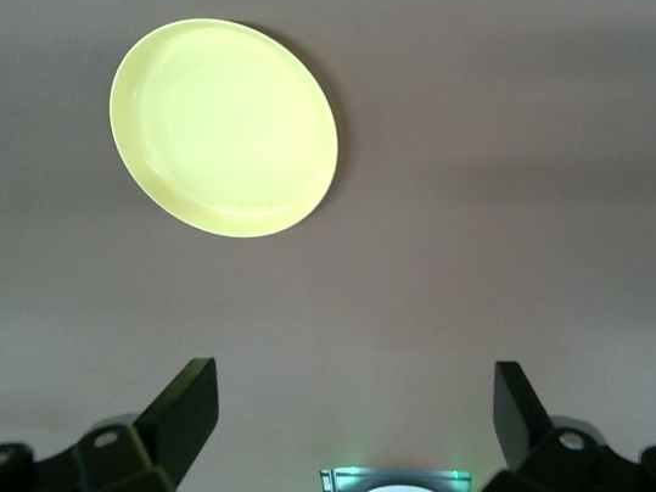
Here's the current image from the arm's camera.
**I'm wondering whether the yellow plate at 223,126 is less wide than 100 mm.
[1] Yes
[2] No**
2

